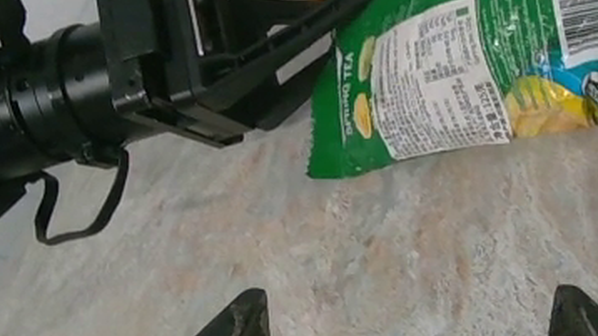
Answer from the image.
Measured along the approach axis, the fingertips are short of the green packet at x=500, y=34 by 5 inches.
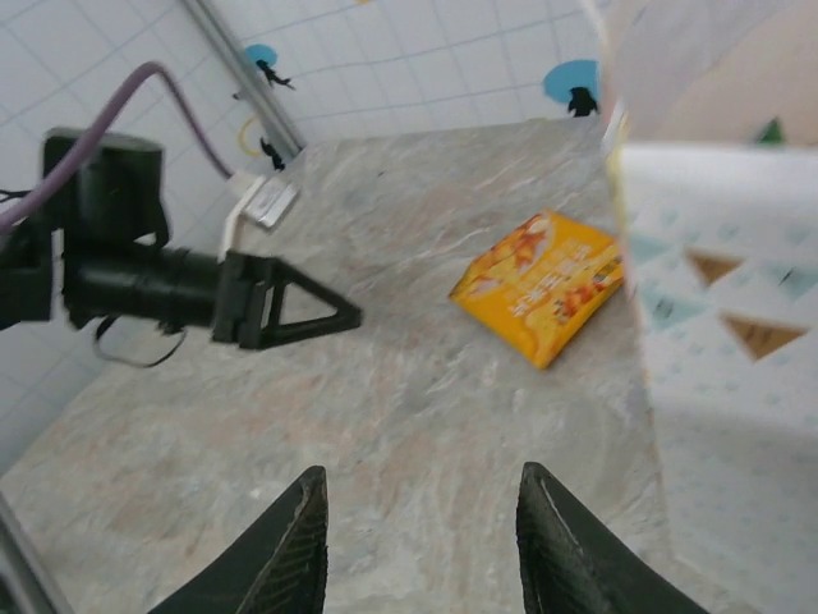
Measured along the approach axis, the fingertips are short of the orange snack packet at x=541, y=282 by 13 inches.
